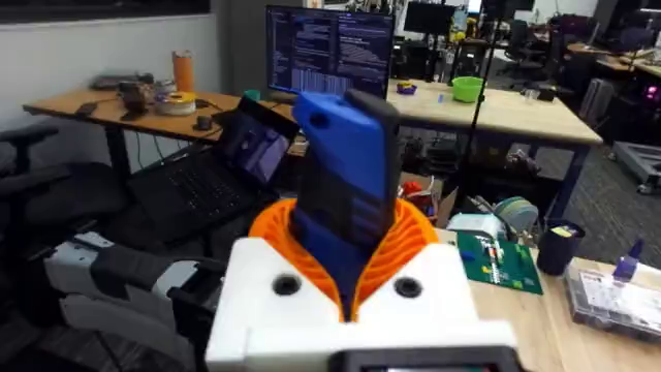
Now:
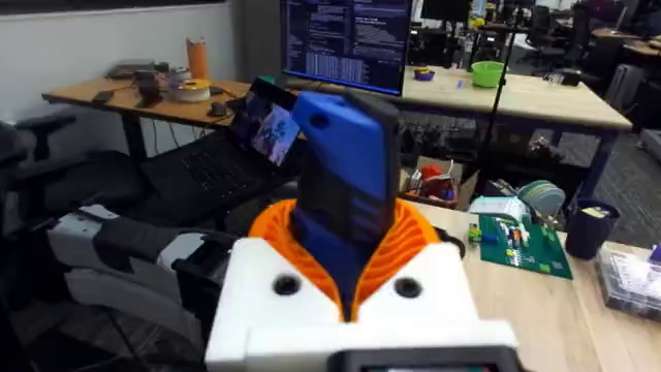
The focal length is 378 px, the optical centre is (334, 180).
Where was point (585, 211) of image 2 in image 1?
[553, 230]
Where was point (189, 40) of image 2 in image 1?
[175, 54]
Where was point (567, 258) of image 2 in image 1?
[538, 275]
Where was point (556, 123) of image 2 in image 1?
[531, 138]
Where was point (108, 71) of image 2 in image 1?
[92, 82]
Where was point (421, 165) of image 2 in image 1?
[403, 181]
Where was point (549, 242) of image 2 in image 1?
[523, 259]
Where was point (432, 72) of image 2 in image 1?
[414, 87]
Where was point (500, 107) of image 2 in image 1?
[479, 123]
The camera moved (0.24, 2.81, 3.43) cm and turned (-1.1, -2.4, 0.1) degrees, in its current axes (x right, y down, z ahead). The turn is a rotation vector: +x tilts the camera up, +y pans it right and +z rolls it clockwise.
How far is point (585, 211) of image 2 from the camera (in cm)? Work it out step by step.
Match in image 1: (553, 230)
Lens distortion: small
With the camera's turn undone = (553, 230) rotated by (1.1, 2.4, -0.1) degrees = (574, 223)
Shift in y = 223 - 211 = 12 px
Pixels from centre = 223 - 180 = 43 px
Depth = (focal length * move down - pixels from centre * move ahead) / shift = (378 * 2.81 - 43 * 3.43) / 12 = (1062.18 - 147.49) / 12 = 914.69 / 12 = 76.2 cm
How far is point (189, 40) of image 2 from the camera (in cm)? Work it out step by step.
Match in image 1: (175, 54)
Lens distortion: small
With the camera's turn undone = (175, 54) rotated by (1.1, 2.4, -0.1) degrees = (192, 48)
Shift in y = 48 - 40 = 8 px, too small to triangulate
Depth: about 203.8 cm
